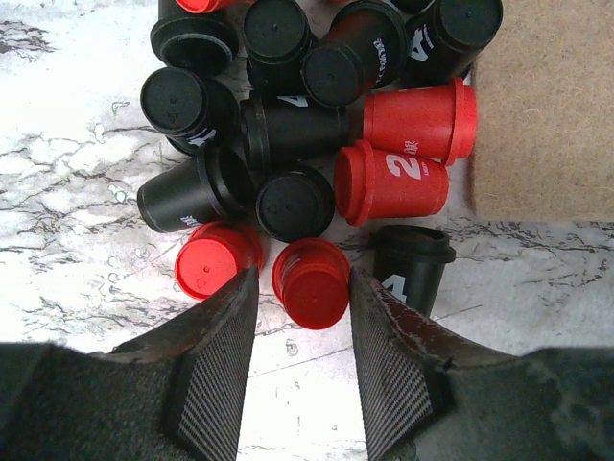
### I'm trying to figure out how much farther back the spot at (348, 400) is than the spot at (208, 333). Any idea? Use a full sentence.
The difference in camera distance, the spot at (348, 400) minus the spot at (208, 333), is 104 mm.

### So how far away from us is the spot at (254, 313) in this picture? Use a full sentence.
The spot at (254, 313) sits 133 mm from the camera.

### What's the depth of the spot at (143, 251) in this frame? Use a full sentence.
The estimated depth of the spot at (143, 251) from the camera is 186 mm.

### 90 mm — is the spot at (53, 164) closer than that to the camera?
No

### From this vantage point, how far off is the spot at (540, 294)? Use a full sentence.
The photo places the spot at (540, 294) at a depth of 182 mm.

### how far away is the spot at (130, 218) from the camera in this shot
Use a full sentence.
The spot at (130, 218) has a depth from the camera of 186 mm.

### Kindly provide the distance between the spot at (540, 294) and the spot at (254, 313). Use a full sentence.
The spot at (540, 294) and the spot at (254, 313) are 141 mm apart.

